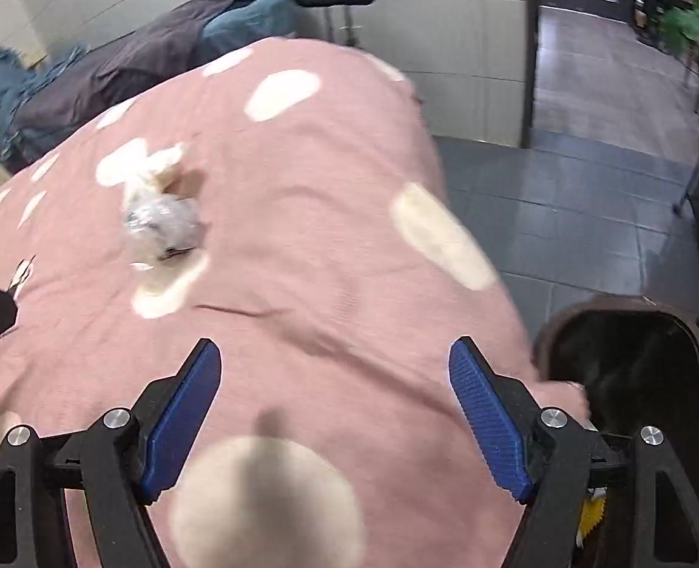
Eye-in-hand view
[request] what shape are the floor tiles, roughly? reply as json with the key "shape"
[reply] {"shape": "rectangular"}
[request] Is it more than 70mm from the camera to the spot at pixel (435, 309)?
[reply] yes
[request] Give me the depth of the point near (163, 224).
[reply] 244mm
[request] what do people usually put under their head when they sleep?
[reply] a pillow
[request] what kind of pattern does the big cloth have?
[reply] pale spots on pink
[request] depth of the spot at pixel (196, 365)
[reply] 98mm
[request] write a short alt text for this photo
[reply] A robot gripper with two blue-padded fingers reaches over a bed-like surface with a crumpled item on it.
[request] Between the point near (151, 172) and the spot at pixel (463, 392), what's closest to the camera?
[reply] the spot at pixel (463, 392)
